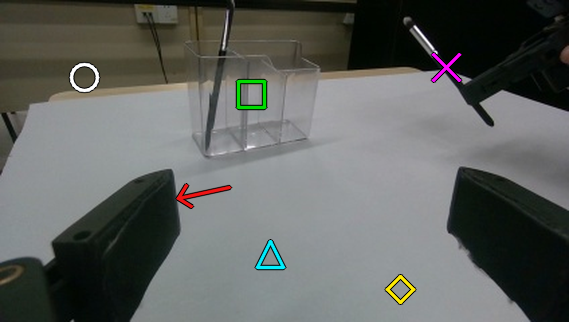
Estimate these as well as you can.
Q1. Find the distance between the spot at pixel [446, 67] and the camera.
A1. 32.1 centimeters

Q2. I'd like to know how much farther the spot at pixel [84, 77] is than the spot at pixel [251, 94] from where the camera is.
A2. 98.0 centimeters

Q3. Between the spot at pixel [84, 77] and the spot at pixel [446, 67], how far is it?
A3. 143.1 centimeters

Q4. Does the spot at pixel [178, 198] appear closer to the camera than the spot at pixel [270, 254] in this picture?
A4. no

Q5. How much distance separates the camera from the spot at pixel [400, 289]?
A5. 19.1 centimeters

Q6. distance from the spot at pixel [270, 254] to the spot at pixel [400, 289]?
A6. 8.9 centimeters

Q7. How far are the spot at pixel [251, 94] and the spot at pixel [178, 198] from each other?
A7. 11.5 centimeters

